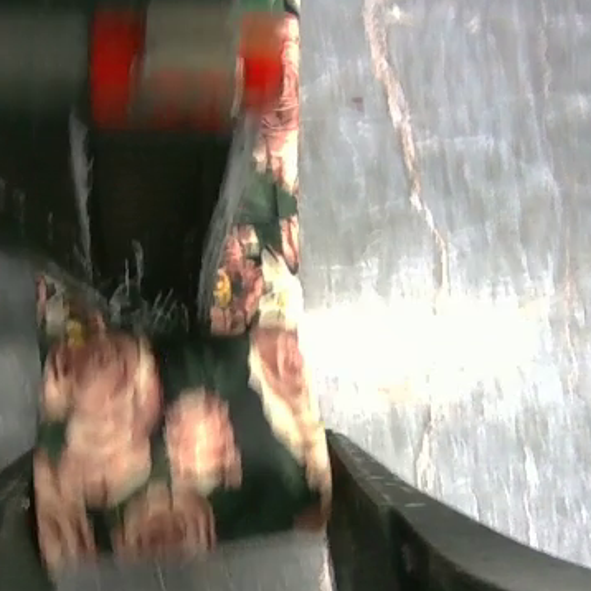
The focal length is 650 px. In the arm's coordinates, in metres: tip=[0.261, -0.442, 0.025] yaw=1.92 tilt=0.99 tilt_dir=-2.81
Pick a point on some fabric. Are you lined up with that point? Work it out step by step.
Fabric: pixel (180, 446)
Going straight down, the gripper lands at: (195, 451)
Error right in the picture ≈ -0.002 m
Error up in the picture ≈ 0.002 m
Picture right, in the arm's axes = (cos(yaw), sin(yaw)) = (cos(1.92), sin(1.92)) = (-0.342, 0.940)
Picture up, in the arm's axes = (-sin(yaw), cos(yaw)) = (-0.940, -0.342)
Move = error right × picture right + error up × picture up = -0.002 × (-0.342, 0.940) + 0.002 × (-0.940, -0.342) = (-0.001, -0.003) m
New position = tip + move = (0.261, -0.442) + (-0.001, -0.003) = (0.260, -0.445) m
Distance to move = √((-0.001)² + (-0.003)²) = 0.003 m
Lined up (within 0.02 m)? 0.003 < 0.02, so yes
